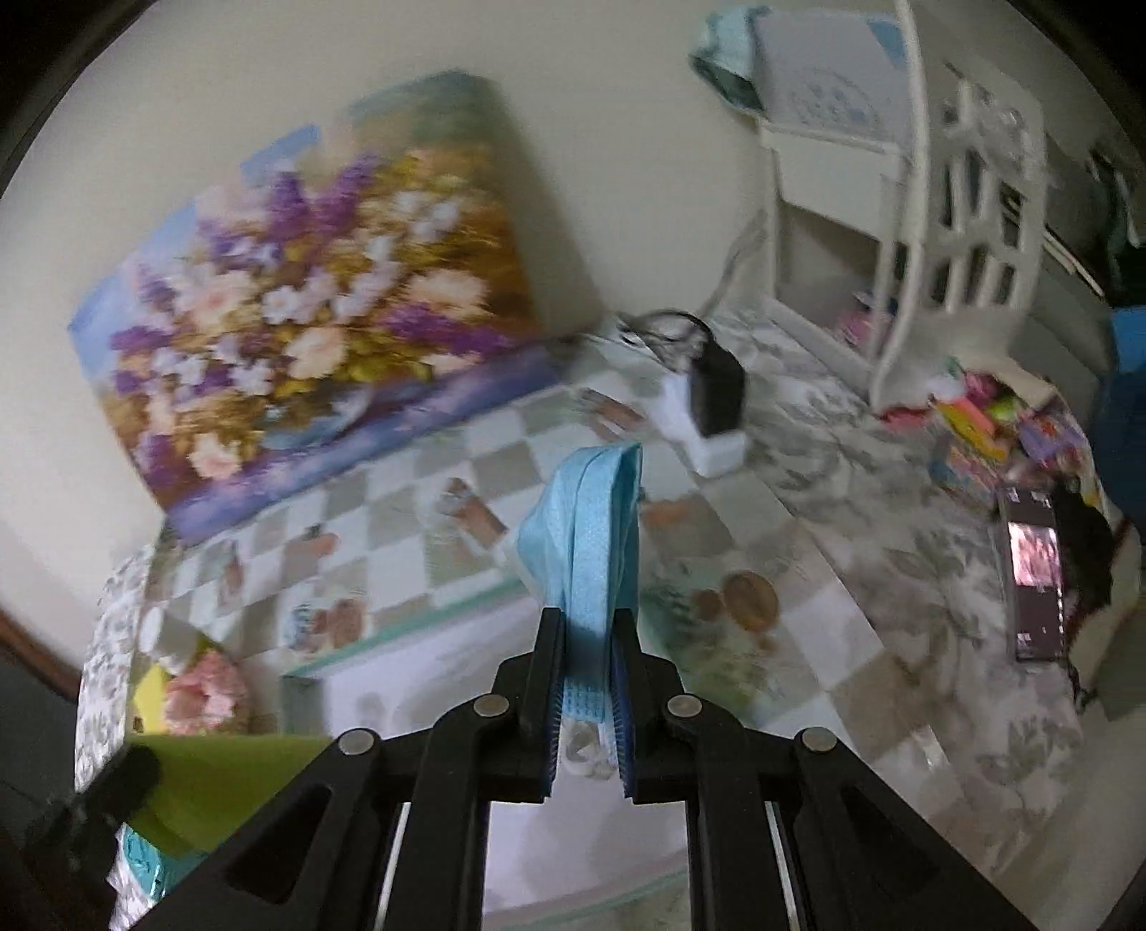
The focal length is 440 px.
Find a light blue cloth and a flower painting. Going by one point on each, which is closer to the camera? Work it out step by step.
Light blue cloth: at (579, 544), depth ≈ 11.1 cm
Flower painting: at (336, 302), depth ≈ 37.3 cm
Compare the depths: 11.1 < 37.3
Closer to the camera: light blue cloth
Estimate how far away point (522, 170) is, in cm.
38.9
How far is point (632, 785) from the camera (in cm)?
6.5
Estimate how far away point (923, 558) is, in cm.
28.6
